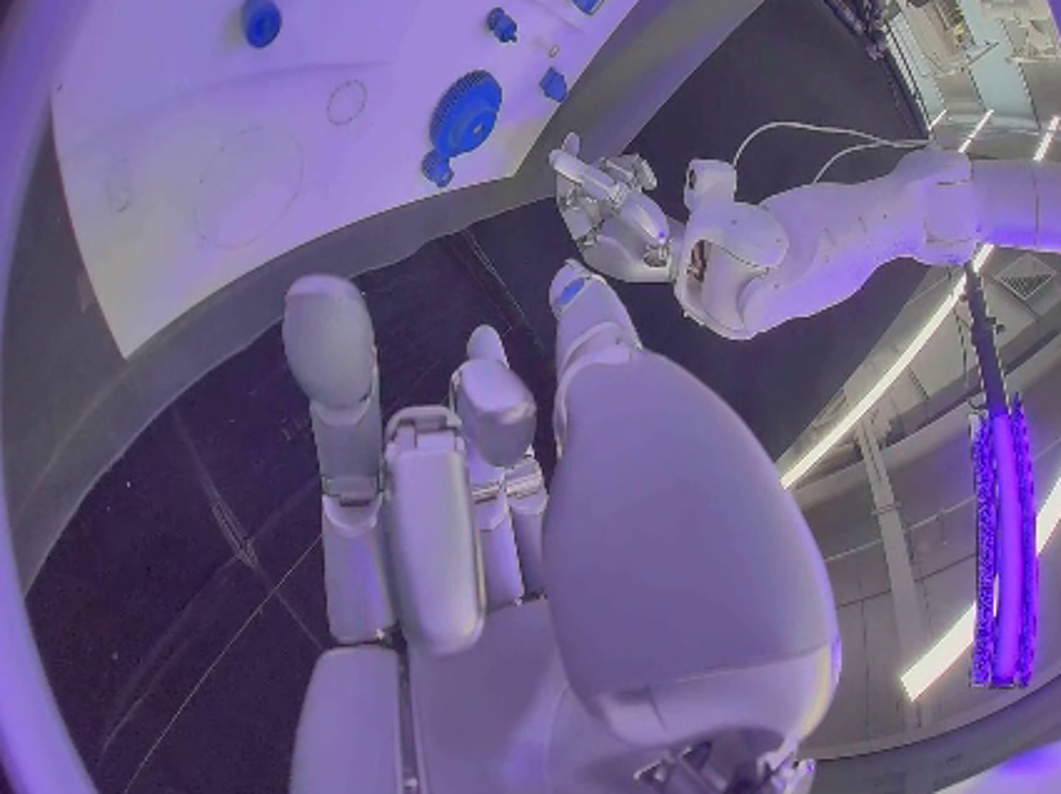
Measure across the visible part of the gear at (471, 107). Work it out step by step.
Real size ≈ 5.9 cm
Opposite edges: (440, 152), (494, 77)
Apparent size = sqrt((494 - 440)^2 + (152 - 77)^2) = 92 px
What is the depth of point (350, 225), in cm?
20.4
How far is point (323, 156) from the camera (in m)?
0.136
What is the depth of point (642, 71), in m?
0.388
